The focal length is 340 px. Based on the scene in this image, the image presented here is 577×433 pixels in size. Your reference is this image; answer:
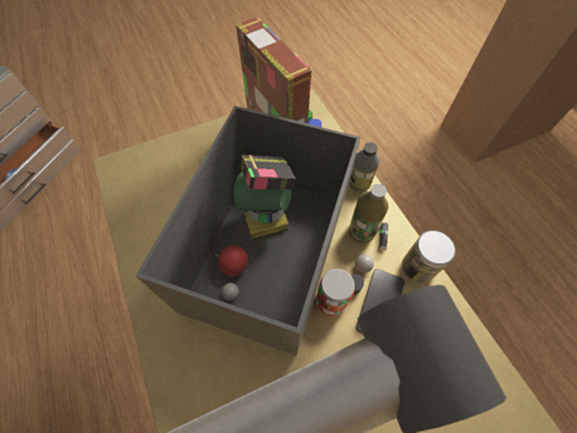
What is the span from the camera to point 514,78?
155.5cm

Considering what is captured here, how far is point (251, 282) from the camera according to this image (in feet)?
2.421

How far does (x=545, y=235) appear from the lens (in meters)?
1.732

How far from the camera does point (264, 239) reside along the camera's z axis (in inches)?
31.05

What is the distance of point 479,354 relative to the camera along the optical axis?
225mm

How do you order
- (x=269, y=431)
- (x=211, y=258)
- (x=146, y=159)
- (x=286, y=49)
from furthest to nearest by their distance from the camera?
(x=146, y=159) > (x=211, y=258) > (x=286, y=49) > (x=269, y=431)

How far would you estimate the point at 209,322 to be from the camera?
26.49 inches

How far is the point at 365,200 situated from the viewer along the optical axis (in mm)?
679

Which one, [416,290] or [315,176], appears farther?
[315,176]

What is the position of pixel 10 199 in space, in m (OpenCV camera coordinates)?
(-1.368, -0.082, 1.697)

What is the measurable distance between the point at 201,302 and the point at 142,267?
104mm

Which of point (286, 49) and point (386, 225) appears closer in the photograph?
point (286, 49)

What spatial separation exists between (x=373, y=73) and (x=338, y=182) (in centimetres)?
184.2

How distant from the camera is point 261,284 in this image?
28.98 inches

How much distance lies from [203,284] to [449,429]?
1.757ft

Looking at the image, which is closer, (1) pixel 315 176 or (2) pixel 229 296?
(2) pixel 229 296

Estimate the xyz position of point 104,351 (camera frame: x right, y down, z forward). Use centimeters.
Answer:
(-78.1, 57.1, 146.2)

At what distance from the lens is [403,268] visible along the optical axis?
29.28 inches

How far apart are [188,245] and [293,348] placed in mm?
271

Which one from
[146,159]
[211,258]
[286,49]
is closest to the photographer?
[286,49]

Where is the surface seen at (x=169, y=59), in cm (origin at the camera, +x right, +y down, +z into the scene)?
(-83.3, -109.7, 240.6)

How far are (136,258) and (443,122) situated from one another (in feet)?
6.317

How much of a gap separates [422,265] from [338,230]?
206mm
